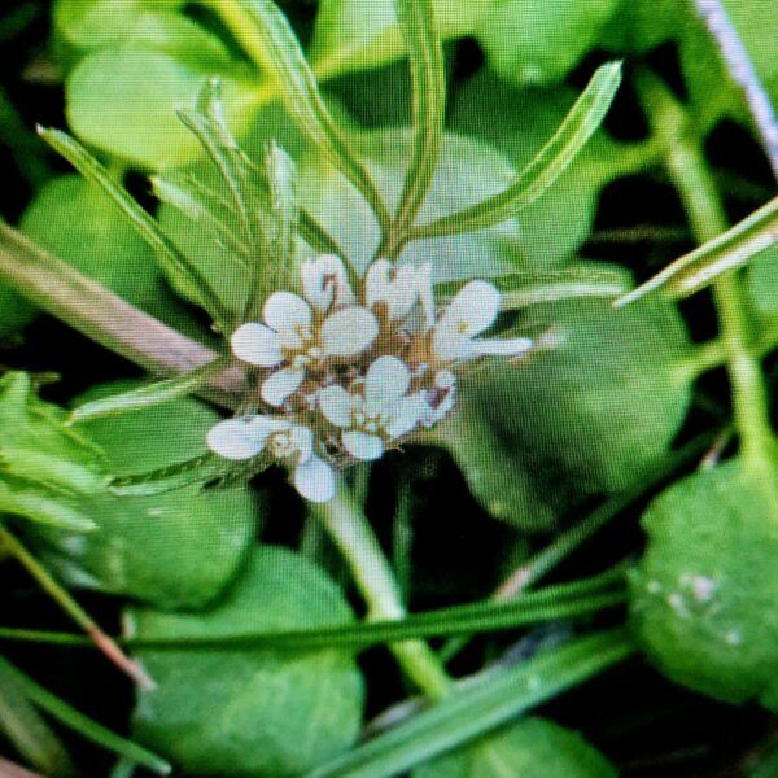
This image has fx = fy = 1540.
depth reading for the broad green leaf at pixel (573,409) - 0.060 meters
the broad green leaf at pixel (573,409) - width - 0.010 meters
